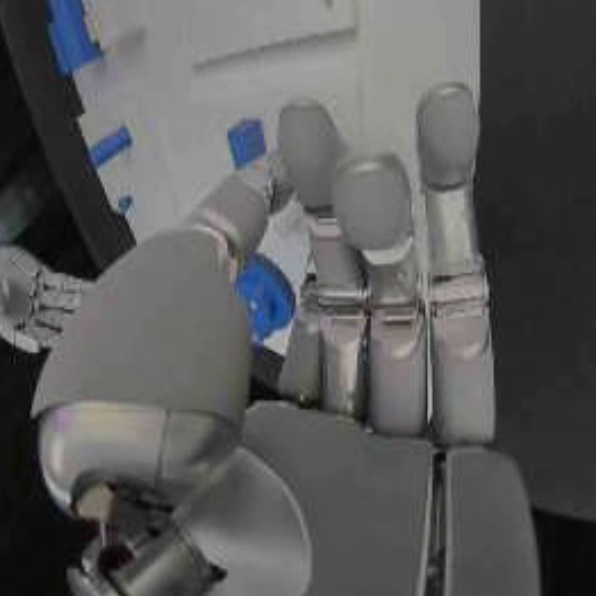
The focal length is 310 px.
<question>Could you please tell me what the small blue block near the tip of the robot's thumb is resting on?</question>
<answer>The white surface</answer>
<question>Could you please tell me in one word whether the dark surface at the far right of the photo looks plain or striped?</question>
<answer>Plain</answer>
<question>What depth would a depth sensor at the camera report for the disc at x=265, y=299? No need to be exact. Say it as you would aloud.</question>
<answer>twenty-four centimetres</answer>
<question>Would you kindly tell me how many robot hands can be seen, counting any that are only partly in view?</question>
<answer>Two hands</answer>
